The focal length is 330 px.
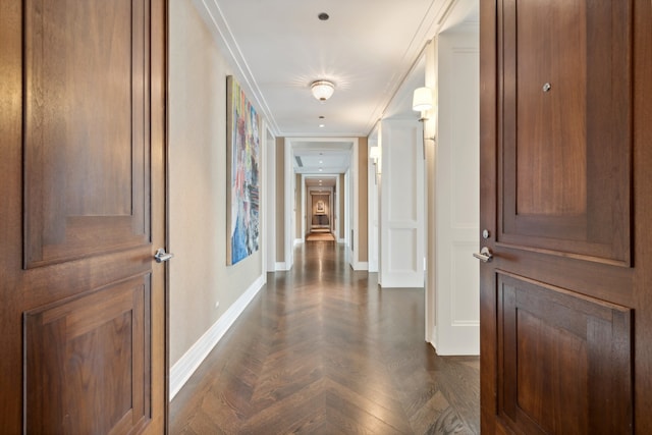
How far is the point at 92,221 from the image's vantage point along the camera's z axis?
1.01 m

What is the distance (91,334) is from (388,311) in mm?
3241

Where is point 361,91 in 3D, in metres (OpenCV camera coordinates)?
(0.45, -1.60, 4.16)

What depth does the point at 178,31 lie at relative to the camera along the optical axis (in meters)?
2.15

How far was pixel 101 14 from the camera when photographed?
1.05 meters

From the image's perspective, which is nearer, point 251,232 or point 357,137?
point 251,232

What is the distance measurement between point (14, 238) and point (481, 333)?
1.72 metres

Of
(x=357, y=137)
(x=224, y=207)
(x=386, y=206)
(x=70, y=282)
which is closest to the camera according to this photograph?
(x=70, y=282)

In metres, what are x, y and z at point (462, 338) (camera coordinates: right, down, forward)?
(1.11, 0.99, 2.68)

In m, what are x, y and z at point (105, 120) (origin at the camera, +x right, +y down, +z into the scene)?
(-0.72, -0.32, 1.08)

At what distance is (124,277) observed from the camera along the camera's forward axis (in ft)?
3.84

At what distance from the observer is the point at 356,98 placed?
14.5 feet

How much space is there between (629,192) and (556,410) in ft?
2.43

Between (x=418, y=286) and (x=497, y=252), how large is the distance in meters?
3.87

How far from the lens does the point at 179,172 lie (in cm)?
221

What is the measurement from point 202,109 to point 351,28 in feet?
4.59

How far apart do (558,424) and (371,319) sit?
2.48m

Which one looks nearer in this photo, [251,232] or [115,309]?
[115,309]

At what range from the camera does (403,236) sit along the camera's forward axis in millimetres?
5117

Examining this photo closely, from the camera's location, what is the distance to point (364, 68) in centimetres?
352

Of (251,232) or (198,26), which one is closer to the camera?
(198,26)

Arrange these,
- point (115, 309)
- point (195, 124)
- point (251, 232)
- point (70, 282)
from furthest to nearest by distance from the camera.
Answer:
1. point (251, 232)
2. point (195, 124)
3. point (115, 309)
4. point (70, 282)

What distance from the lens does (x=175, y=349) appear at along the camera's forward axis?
2102mm
